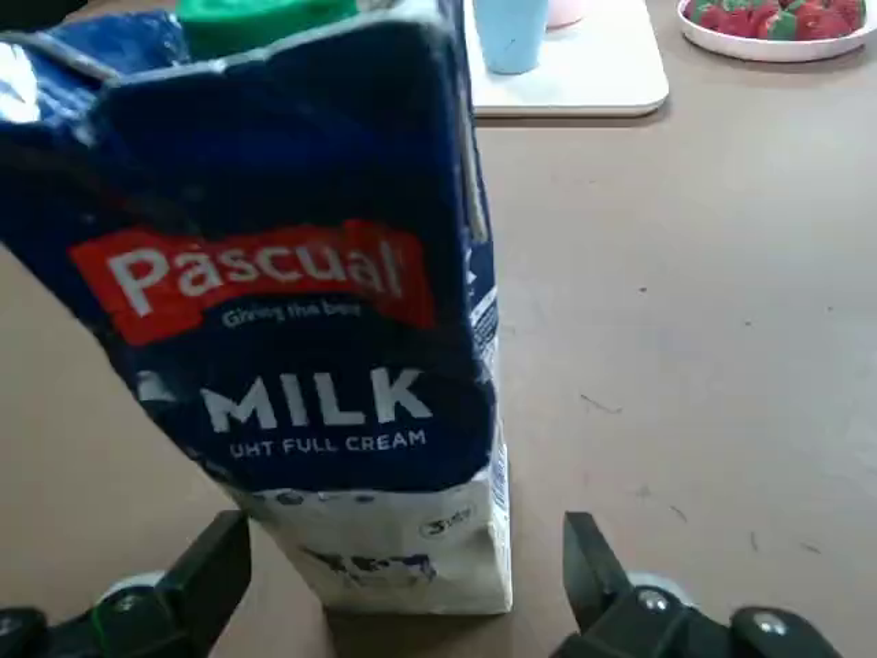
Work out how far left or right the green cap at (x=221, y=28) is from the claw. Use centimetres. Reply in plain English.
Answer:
Seen from the wrist camera, the green cap at (x=221, y=28) is offset from the fingertips by 2.5 centimetres to the left.
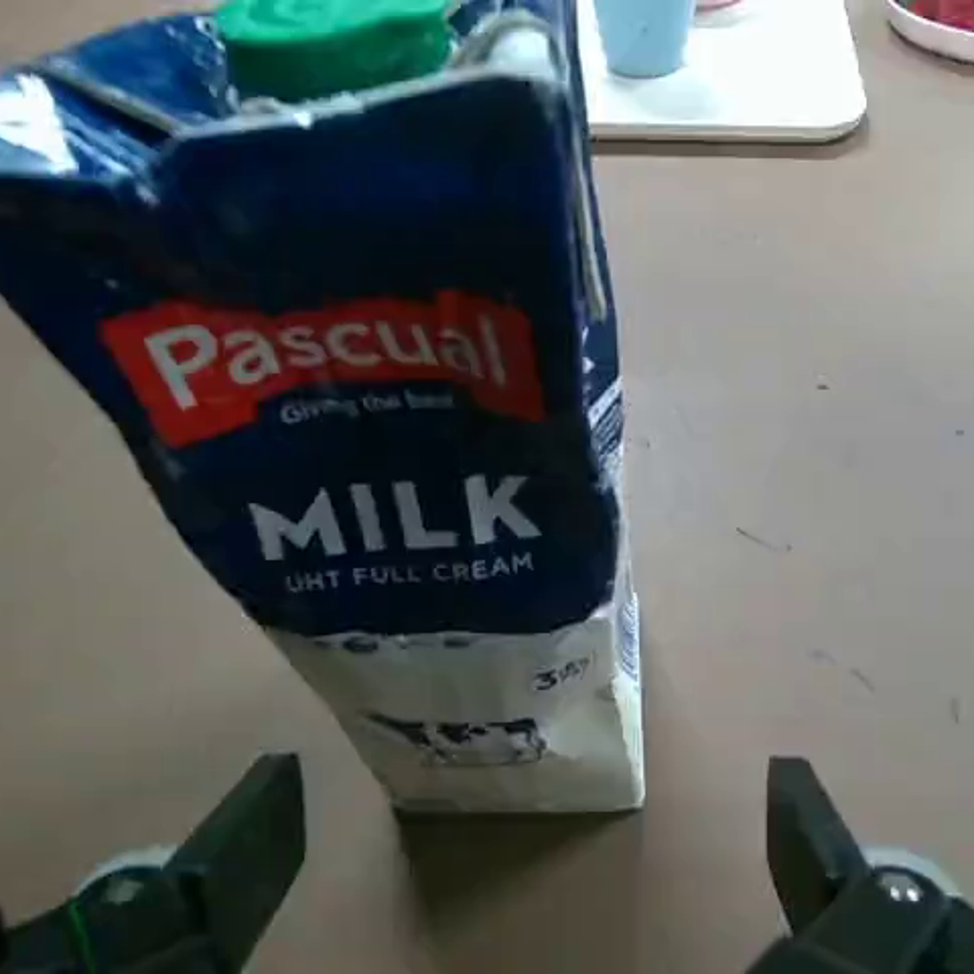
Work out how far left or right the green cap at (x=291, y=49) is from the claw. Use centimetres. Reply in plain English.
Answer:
Seen from the wrist camera, the green cap at (x=291, y=49) is offset from the fingertips by 2.8 centimetres to the left.
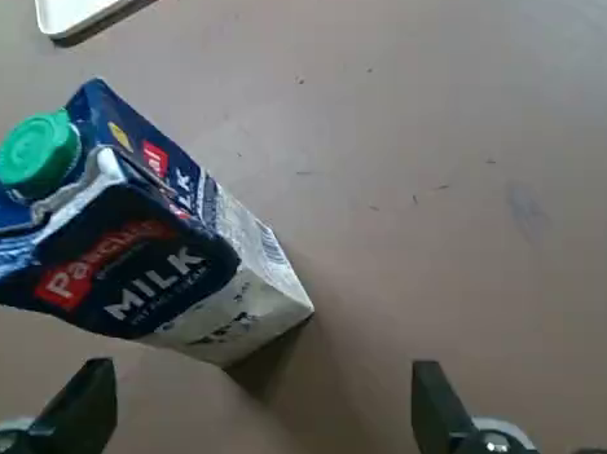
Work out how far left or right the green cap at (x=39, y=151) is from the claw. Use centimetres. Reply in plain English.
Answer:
Seen from the wrist camera, the green cap at (x=39, y=151) is offset from the fingertips by 8.5 centimetres to the left.
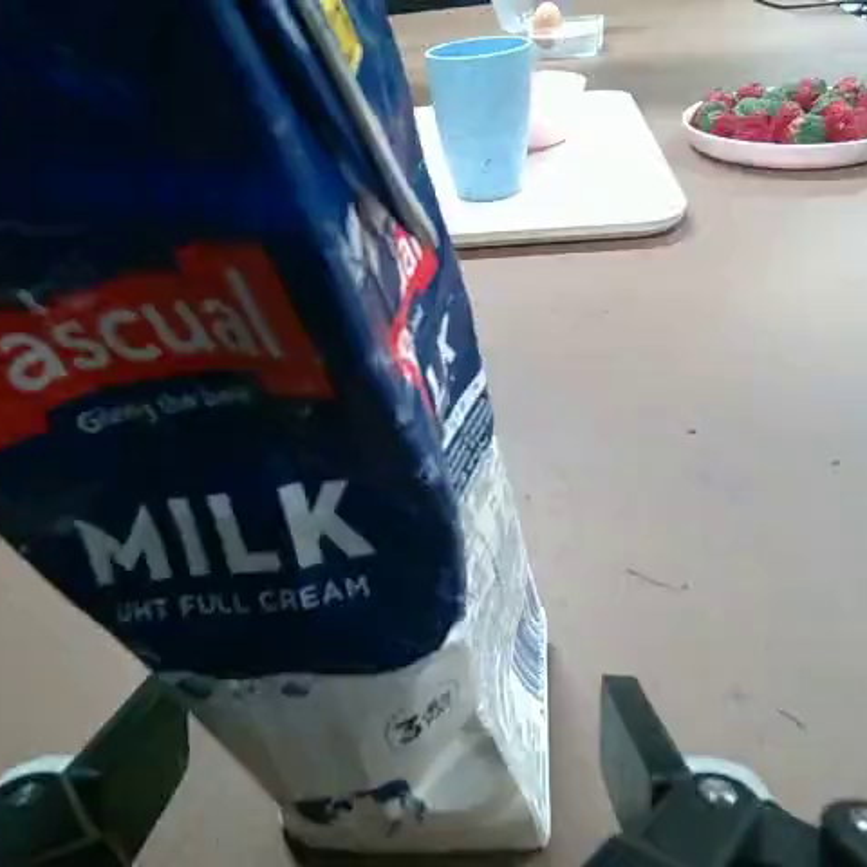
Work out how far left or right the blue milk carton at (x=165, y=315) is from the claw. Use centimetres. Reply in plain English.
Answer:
Seen from the wrist camera, the blue milk carton at (x=165, y=315) is offset from the fingertips by 2.1 centimetres to the left.
